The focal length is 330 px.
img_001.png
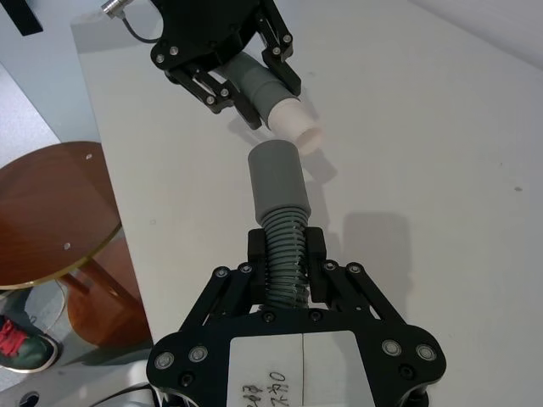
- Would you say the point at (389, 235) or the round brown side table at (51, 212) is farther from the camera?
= round brown side table at (51, 212)
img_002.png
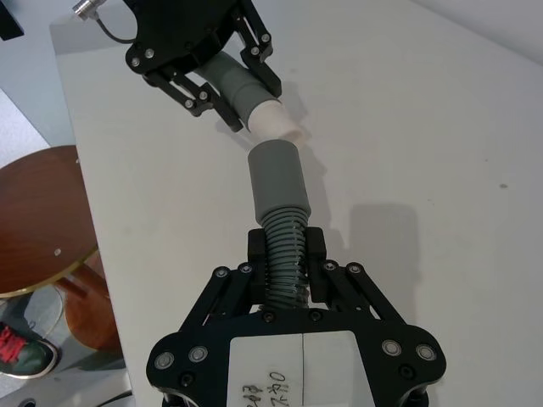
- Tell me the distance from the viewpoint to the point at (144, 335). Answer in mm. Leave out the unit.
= 230
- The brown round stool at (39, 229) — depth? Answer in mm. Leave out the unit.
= 644
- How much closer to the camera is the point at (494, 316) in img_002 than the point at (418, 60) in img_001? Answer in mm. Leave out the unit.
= 167
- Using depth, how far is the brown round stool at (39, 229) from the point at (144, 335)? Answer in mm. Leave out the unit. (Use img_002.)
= 556
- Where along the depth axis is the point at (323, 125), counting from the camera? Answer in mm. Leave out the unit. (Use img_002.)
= 324
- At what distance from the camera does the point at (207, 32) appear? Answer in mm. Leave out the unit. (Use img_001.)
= 196
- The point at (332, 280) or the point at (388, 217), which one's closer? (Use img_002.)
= point at (332, 280)
